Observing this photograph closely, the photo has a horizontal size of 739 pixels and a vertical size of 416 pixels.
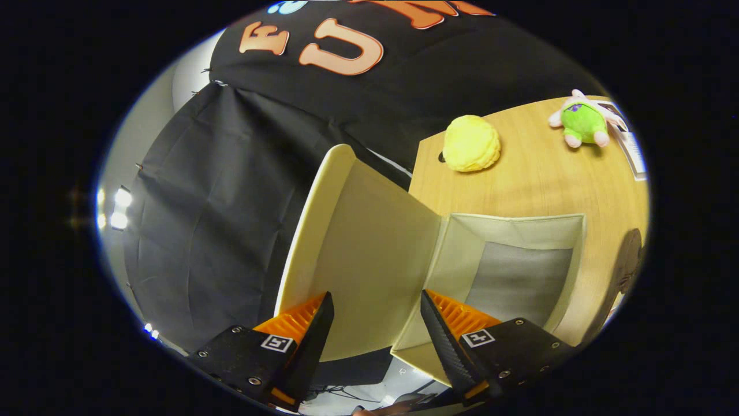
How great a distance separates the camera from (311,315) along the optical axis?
104 millimetres

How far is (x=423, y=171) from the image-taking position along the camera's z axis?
2.175 feet

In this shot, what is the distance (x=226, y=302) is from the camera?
623 mm

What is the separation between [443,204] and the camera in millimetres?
520

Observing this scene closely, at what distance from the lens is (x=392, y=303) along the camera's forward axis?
0.202 m

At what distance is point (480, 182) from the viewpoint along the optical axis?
1.423 ft

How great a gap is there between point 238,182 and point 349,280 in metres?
0.852

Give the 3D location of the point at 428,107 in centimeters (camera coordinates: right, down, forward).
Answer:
(22.4, -52.0, 64.9)

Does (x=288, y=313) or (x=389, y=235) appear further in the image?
(x=389, y=235)

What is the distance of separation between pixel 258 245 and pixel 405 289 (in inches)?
31.09

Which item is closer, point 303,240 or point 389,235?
point 303,240

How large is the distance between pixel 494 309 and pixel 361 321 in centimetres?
27.2

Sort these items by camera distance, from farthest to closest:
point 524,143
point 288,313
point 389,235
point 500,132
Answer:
point 500,132
point 524,143
point 389,235
point 288,313

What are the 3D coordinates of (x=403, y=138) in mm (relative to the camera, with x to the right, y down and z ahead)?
(148, -454, 900)

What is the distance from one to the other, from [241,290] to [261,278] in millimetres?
142

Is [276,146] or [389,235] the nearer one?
[389,235]

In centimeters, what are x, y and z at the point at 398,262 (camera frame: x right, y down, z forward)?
(2.5, 5.8, 19.9)

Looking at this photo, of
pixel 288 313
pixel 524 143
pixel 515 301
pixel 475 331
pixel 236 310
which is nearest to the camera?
pixel 475 331

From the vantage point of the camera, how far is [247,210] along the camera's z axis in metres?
0.733

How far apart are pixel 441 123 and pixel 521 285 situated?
78.7cm

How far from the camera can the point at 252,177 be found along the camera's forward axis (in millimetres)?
732

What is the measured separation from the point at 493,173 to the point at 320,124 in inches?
32.60

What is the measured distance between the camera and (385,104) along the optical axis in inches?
27.20
